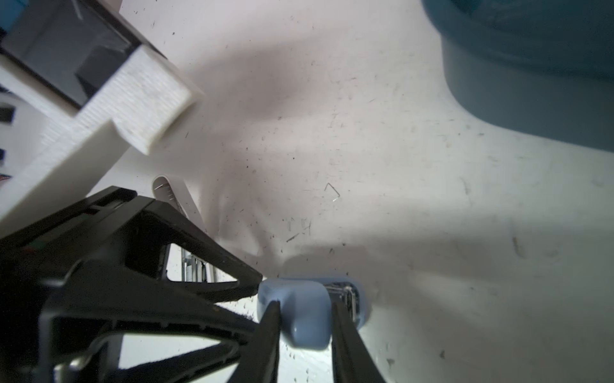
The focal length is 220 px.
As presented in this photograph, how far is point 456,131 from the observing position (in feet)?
0.38

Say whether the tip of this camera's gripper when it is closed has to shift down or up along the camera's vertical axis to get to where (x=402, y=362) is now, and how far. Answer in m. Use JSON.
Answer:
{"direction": "down", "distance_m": 0.033}

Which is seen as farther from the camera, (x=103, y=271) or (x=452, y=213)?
(x=452, y=213)

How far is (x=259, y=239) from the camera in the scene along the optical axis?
16.9cm

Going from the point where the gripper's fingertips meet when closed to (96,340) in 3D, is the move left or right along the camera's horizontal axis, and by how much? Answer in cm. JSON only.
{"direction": "left", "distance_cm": 6.8}

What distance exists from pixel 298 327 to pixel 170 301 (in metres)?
0.05

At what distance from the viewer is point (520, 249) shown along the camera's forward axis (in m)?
0.10

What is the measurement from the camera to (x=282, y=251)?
156 mm

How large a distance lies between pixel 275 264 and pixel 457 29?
0.15 meters

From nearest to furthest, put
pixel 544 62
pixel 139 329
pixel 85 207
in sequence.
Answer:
1. pixel 544 62
2. pixel 139 329
3. pixel 85 207

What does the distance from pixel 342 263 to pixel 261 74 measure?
17.6 cm

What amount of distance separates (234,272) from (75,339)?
75mm

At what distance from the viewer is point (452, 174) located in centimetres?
11.3

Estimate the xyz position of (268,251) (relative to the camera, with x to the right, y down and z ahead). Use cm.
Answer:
(-2.9, 4.5, 16.3)

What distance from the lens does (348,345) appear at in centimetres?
6.9

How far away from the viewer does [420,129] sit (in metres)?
0.12

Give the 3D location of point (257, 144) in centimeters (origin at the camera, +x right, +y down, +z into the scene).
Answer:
(-4.2, -3.6, 18.9)

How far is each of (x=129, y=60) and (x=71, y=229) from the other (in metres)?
0.07

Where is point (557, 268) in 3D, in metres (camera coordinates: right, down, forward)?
(0.104, 0.031, 0.089)

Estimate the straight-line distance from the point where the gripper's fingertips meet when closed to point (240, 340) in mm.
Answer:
34

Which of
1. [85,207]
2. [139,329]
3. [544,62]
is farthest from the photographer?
[85,207]

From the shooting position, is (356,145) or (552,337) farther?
(356,145)

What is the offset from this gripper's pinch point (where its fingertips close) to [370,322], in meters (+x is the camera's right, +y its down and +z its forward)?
(0.037, 0.020, 0.026)

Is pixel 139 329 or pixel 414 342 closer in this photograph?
pixel 139 329

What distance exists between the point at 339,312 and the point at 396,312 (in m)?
0.05

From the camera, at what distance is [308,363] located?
0.13 meters

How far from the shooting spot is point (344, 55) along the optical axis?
0.532ft
